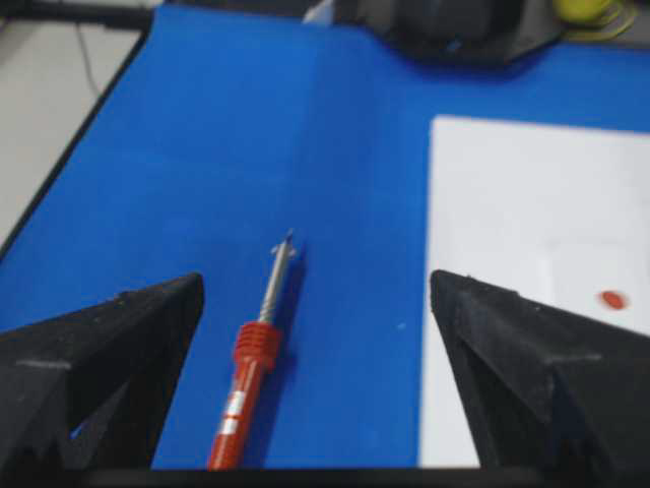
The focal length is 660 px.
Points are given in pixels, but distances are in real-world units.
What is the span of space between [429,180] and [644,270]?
0.155 meters

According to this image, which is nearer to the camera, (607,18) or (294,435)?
(294,435)

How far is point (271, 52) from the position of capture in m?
0.566

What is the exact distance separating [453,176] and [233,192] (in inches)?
6.34

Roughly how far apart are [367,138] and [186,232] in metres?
0.152

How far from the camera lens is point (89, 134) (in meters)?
0.525

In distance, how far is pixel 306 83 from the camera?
21.13 inches

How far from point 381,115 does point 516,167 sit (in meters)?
0.109

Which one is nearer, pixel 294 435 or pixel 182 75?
pixel 294 435

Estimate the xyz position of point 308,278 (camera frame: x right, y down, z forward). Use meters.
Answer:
(-0.008, 0.016, 0.438)

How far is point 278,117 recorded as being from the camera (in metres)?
0.511

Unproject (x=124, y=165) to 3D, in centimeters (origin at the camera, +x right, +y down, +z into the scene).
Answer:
(-14.8, -6.6, 49.7)

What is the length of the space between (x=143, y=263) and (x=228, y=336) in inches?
3.22

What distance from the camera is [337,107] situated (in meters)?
0.517

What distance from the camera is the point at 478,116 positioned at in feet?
1.699

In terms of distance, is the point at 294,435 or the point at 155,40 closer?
the point at 294,435

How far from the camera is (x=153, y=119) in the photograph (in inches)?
20.47

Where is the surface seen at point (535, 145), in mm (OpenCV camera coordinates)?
(163, -81, 500)

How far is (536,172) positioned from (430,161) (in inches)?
3.06

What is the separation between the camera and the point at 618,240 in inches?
17.17

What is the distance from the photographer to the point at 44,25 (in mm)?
642
